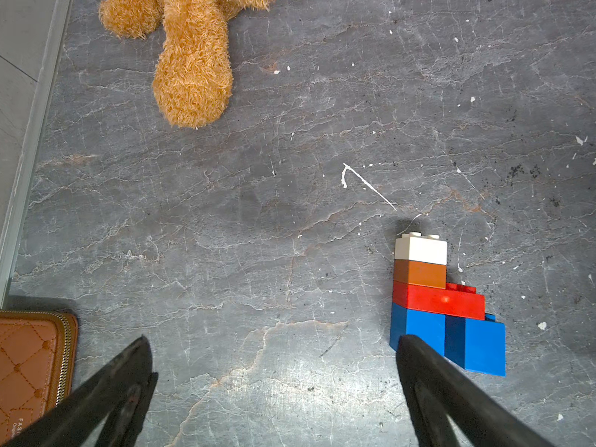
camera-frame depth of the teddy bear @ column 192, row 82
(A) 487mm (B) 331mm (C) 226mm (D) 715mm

C

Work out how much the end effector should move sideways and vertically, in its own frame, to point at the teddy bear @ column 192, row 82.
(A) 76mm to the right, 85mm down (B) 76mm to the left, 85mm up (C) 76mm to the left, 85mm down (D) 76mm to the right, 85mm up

B

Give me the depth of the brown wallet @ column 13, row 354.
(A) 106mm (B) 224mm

B

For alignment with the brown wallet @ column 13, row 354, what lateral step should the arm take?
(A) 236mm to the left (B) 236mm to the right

A

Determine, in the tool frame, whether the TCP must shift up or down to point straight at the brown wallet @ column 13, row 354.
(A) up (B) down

B

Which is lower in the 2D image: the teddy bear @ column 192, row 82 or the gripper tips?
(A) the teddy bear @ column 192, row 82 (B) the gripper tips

B

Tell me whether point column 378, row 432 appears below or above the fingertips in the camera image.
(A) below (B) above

A

